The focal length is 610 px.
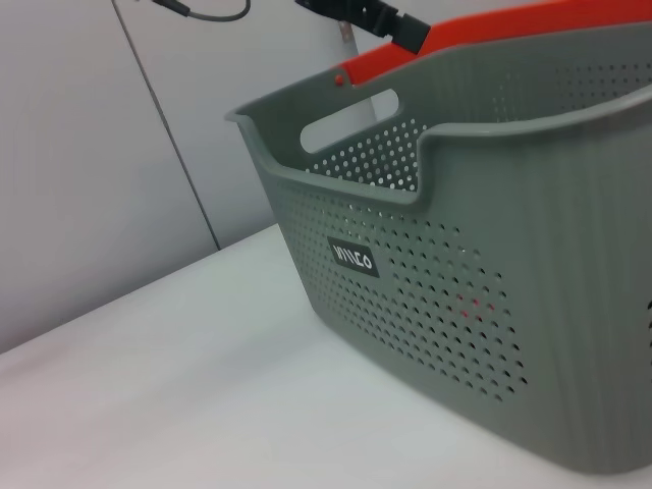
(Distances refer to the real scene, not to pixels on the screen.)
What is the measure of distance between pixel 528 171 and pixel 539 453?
6.86 inches

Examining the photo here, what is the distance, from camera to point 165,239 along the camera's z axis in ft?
2.640

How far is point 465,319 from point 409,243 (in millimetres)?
49

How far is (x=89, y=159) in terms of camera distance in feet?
2.440

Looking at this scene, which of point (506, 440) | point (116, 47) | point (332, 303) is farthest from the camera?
point (116, 47)

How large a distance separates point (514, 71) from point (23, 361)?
1.907ft

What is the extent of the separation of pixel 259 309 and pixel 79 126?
326mm

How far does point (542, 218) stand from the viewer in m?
0.247

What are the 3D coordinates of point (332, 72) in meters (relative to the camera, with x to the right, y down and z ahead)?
(0.001, -0.156, 0.550)

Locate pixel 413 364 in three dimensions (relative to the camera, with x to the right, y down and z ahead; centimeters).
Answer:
(5.2, 7.5, 39.8)

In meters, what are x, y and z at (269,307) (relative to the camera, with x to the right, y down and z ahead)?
(-0.061, 0.058, 0.605)

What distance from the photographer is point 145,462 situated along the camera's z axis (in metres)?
0.450

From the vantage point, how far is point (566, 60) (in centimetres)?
48.7

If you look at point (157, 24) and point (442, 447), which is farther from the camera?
point (157, 24)

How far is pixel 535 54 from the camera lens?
50.7 centimetres

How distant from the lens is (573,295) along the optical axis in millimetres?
260

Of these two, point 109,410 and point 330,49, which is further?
point 330,49

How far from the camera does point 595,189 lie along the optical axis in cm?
23.5

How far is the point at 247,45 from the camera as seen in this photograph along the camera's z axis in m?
0.781

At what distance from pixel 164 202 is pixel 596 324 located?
2.056ft

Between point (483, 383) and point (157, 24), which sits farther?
point (157, 24)

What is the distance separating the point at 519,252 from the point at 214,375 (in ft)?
1.098

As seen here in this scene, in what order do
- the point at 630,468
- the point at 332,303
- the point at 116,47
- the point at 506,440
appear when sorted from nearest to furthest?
1. the point at 630,468
2. the point at 506,440
3. the point at 332,303
4. the point at 116,47
